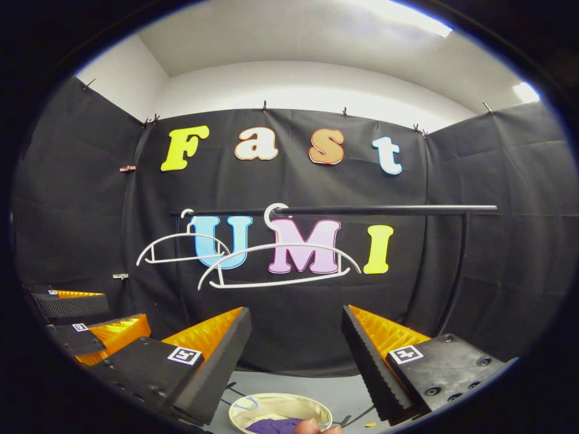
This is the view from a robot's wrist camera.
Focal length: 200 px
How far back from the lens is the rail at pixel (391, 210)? 11 inches
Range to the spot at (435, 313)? 29 inches
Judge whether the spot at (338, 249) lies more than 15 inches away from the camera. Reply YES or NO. YES
